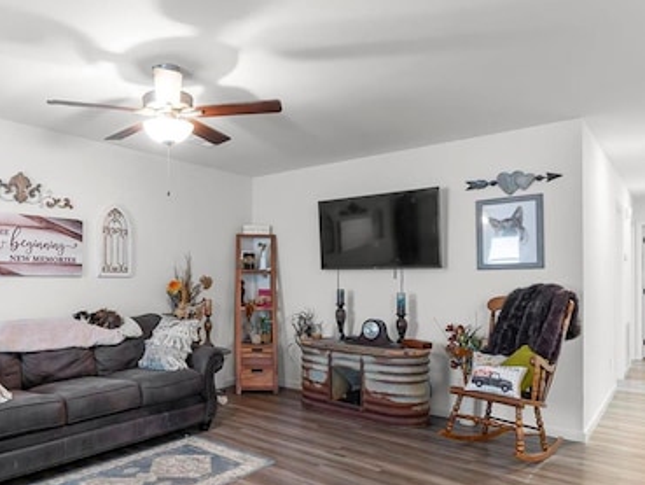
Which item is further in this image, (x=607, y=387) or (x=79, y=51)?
(x=607, y=387)

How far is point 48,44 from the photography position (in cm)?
252

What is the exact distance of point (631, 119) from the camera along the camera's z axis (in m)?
4.27

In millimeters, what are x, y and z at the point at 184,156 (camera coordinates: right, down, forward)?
(-1385, -842, 5002)

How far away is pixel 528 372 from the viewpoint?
3745 mm

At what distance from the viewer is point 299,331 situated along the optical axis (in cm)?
546

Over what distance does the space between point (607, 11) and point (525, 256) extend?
2.20 m

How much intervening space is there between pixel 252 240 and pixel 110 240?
1.80 m

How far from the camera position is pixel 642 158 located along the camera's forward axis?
5601 millimetres

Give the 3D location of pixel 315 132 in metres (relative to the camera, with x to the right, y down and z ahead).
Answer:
(-0.09, -0.90, 4.32)

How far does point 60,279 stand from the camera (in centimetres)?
399

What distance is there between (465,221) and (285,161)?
1.86 meters

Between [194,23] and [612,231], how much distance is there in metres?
4.96

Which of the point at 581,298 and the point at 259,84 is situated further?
the point at 581,298

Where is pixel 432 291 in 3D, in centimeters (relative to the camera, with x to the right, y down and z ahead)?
(96, 46, 485)

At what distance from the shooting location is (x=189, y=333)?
4174mm

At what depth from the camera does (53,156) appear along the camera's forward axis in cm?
400

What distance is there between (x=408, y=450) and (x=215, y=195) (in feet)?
10.7

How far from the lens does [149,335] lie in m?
4.24

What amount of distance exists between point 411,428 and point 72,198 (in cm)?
340

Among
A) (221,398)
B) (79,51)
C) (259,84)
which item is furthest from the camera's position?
(221,398)

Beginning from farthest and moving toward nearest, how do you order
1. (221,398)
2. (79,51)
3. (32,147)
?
1. (221,398)
2. (32,147)
3. (79,51)
